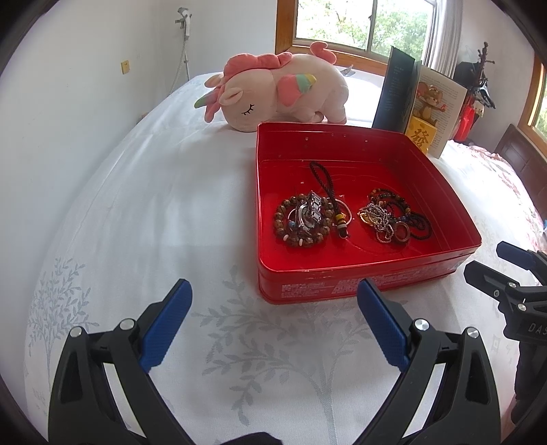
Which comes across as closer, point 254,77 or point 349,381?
point 349,381

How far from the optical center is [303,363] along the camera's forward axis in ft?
0.497

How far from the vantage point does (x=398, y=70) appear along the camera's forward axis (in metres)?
0.257

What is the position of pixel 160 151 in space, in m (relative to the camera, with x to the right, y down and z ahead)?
(-0.225, -0.146, 0.355)

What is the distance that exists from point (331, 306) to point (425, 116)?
428 mm

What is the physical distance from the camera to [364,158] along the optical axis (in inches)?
12.88

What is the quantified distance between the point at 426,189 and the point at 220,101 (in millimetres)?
351

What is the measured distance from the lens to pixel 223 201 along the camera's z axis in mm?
267

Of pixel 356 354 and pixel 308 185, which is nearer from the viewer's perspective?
pixel 356 354

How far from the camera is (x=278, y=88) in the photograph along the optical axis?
0.314 meters

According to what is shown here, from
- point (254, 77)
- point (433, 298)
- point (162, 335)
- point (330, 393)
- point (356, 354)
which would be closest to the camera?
point (162, 335)

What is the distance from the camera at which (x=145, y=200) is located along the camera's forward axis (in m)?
0.271

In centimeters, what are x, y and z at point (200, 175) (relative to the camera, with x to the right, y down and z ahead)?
(-11.2, -7.6, 30.2)

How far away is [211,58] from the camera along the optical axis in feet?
3.977

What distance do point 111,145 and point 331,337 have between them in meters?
1.387

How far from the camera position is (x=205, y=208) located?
259mm

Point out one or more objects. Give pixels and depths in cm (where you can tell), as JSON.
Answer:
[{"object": "silver watch", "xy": [309, 214], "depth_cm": 22.6}, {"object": "dark cord charm", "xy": [325, 185]}, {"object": "wooden bead bracelet", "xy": [284, 233]}, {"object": "pink plush unicorn", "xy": [274, 92], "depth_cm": 32.1}, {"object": "red tin tray", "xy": [342, 275], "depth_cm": 14.4}, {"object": "open book", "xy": [410, 99], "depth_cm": 27.2}]

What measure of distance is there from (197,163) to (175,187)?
0.062m
